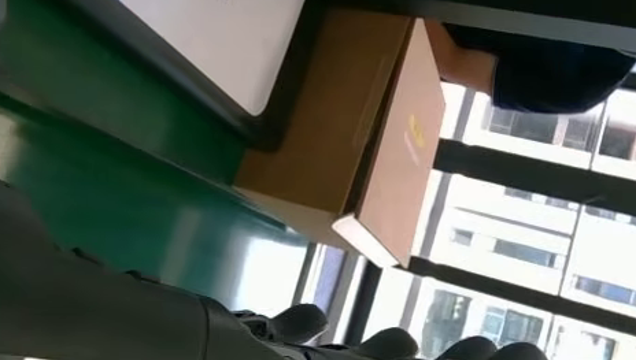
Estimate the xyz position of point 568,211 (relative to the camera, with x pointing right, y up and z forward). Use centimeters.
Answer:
(101.7, -12.8, 229.0)

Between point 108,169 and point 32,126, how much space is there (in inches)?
3.09

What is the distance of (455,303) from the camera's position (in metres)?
2.369

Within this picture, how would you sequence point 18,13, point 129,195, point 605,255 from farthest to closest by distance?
point 605,255, point 129,195, point 18,13

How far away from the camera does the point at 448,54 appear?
3.695 ft

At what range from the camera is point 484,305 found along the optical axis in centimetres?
231.9

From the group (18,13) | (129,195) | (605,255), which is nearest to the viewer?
(18,13)

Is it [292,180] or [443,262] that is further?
[443,262]

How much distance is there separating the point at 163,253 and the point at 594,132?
7.286ft

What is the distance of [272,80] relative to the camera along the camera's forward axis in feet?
1.722

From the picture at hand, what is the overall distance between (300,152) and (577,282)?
1.991m

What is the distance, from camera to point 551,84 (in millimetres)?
1043

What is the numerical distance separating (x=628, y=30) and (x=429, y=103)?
242 millimetres

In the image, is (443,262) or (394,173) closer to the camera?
(394,173)

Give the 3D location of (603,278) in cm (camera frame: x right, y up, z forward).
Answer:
(111.1, -38.4, 216.4)

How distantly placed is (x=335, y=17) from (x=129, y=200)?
255 mm

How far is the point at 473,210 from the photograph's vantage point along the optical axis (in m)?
2.446

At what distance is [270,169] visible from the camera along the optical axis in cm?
55.7

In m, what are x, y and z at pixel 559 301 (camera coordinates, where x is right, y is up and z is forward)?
(0.949, -0.479, 2.204)

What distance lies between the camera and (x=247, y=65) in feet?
1.608

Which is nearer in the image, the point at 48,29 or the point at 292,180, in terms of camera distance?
the point at 48,29

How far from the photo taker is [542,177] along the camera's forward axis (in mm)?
2371

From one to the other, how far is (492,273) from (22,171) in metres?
2.167
